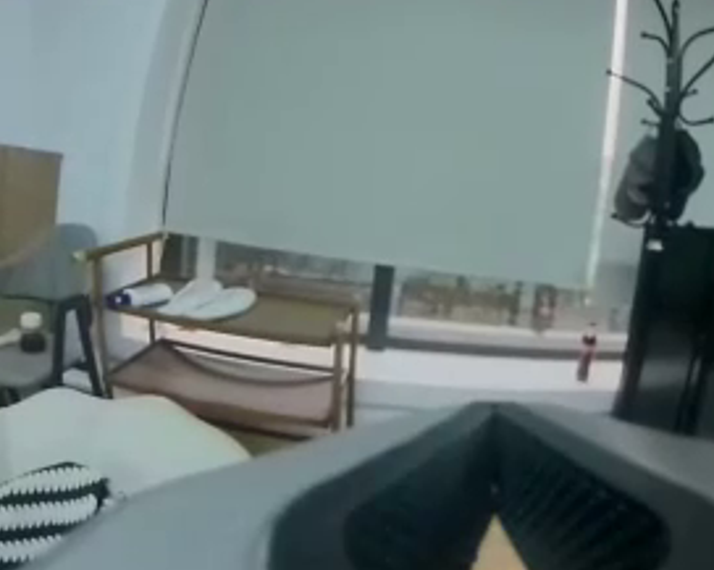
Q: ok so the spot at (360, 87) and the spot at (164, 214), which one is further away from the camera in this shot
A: the spot at (164, 214)
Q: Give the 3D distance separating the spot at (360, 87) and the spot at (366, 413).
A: roughly 1.1 m
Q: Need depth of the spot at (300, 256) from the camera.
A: roughly 1.6 m
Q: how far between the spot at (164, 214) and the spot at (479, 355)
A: roughly 1.3 m
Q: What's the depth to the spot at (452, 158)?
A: roughly 1.3 m
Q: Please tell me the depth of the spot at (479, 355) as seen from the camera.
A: roughly 1.6 m
